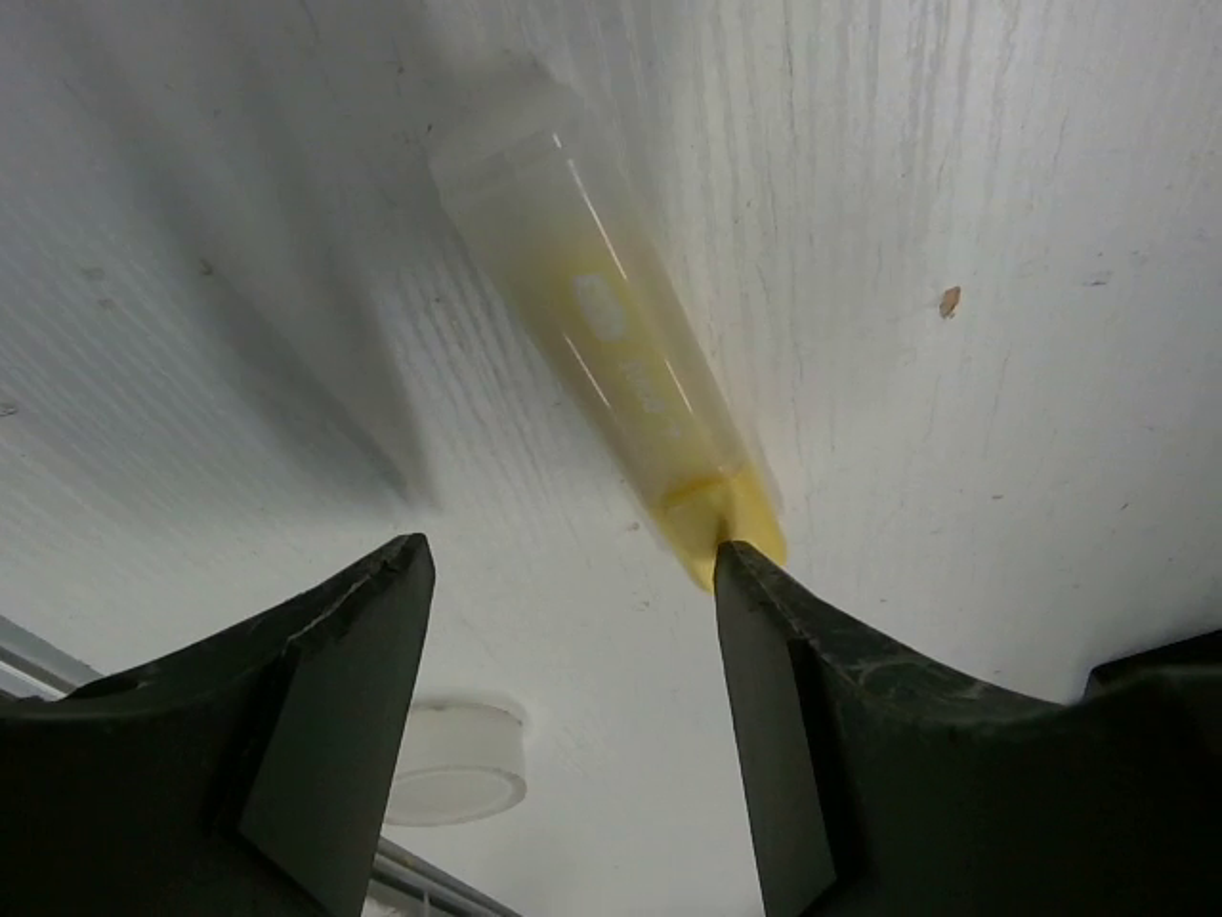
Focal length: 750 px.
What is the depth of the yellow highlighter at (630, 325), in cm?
12.4
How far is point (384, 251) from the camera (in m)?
0.11
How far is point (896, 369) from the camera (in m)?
0.15
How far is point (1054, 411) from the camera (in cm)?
16.3
